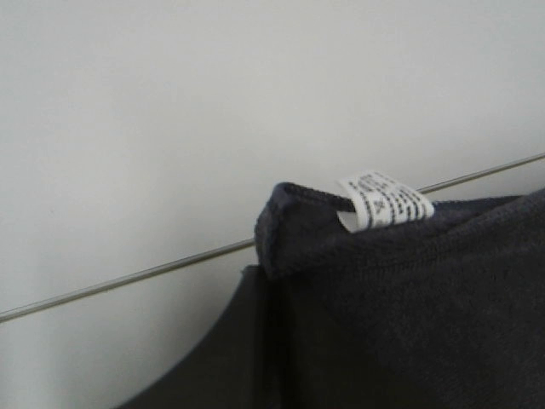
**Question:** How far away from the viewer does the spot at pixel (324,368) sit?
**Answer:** 7.0 cm

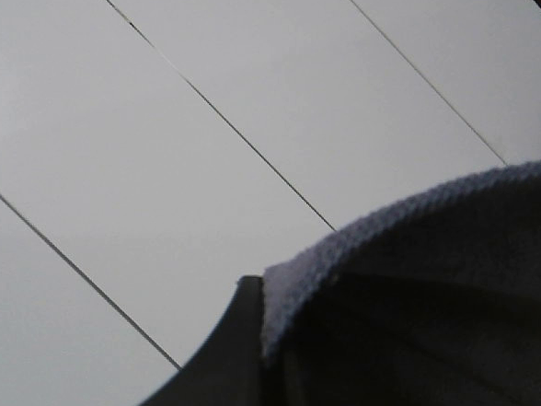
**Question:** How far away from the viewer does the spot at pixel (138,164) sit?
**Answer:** 86.9 cm

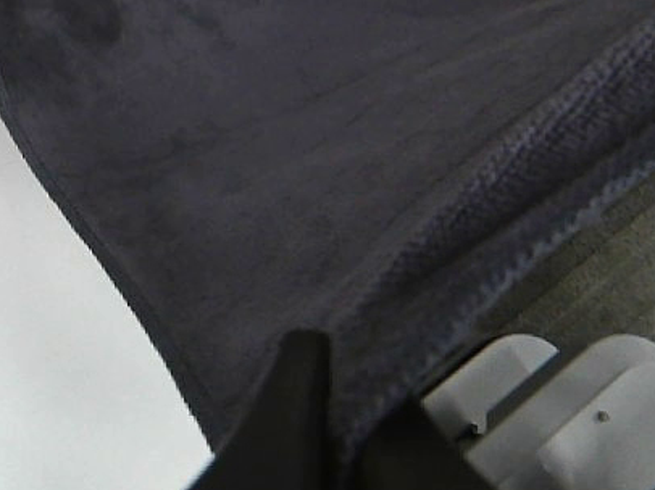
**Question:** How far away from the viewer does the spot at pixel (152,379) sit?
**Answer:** 40.1 cm

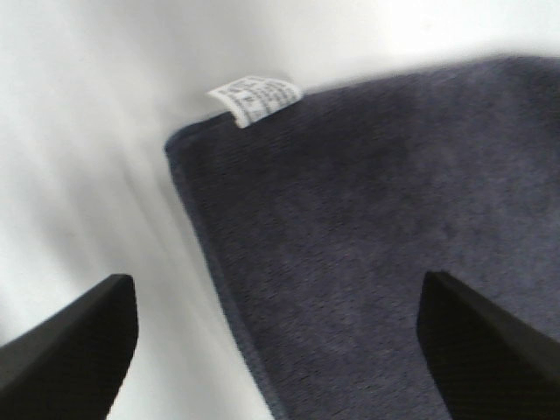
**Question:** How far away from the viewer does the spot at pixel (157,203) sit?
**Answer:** 17.1 cm

